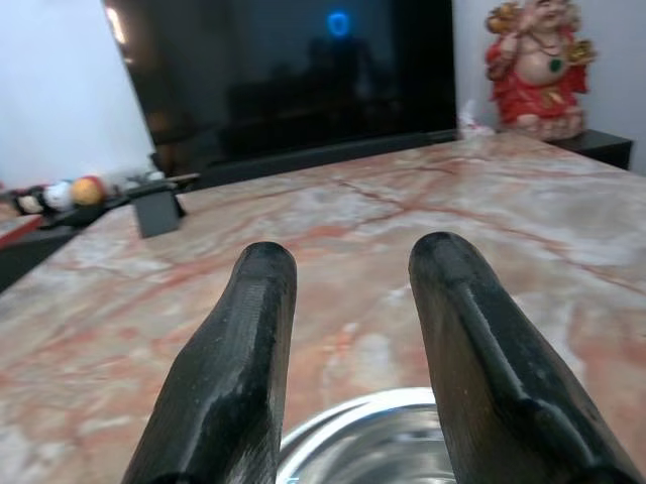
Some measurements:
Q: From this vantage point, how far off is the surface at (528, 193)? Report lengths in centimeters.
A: Its depth is about 51 cm.
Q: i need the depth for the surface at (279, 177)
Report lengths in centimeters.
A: Roughly 82 cm.
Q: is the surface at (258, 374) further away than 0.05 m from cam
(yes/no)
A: yes
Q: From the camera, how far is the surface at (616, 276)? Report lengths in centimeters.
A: The depth is 33 cm.
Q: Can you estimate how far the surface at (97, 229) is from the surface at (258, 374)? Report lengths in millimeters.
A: Straight line: 788 mm.
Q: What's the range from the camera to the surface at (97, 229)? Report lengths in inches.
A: Maybe 29 in.
